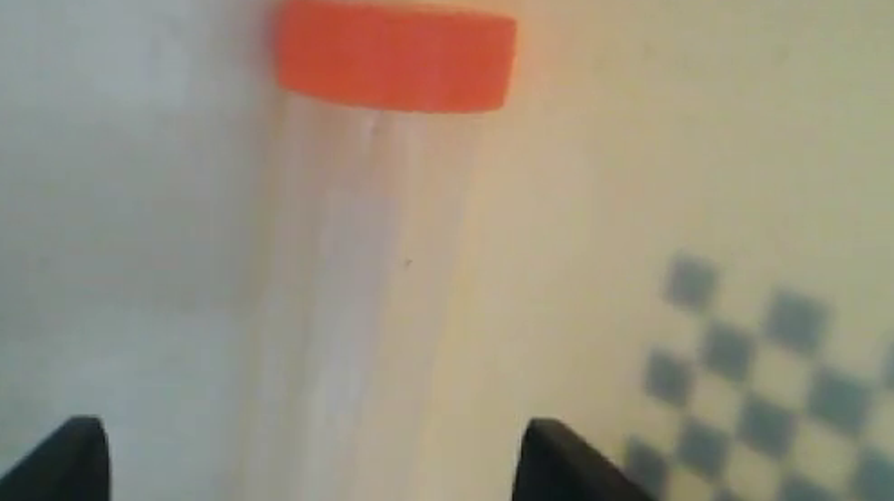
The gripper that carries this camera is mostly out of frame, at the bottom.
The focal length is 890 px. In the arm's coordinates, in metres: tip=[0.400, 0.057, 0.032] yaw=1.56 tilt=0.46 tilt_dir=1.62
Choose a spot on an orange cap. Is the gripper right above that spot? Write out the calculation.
Orange cap: at (351, 53)
Spot straight below the gripper: (220, 365)
Offset right in the picture: about 0.012 m
Offset up in the picture: about 0.054 m
Picture right, in the arm's axes = (cos(yaw), sin(yaw)) = (cos(1.56), sin(1.56)) = (0.011, 1.000)
Picture up, in the arm's axes = (-sin(yaw), cos(yaw)) = (-1.000, 0.011)
Move = offset right * picture right + offset up * picture up = 0.012 * (0.011, 1.000) + 0.054 * (-1.000, 0.011) = (-0.054, 0.013) m
Target = tip + move = (0.400, 0.057) + (-0.054, 0.013) = (0.346, 0.070) m
Length of the move = sqrt((-0.054)^2 + 0.013^2) = 0.056 m
Lined up (within 0.02 m)? 0.056 >= 0.02, so no
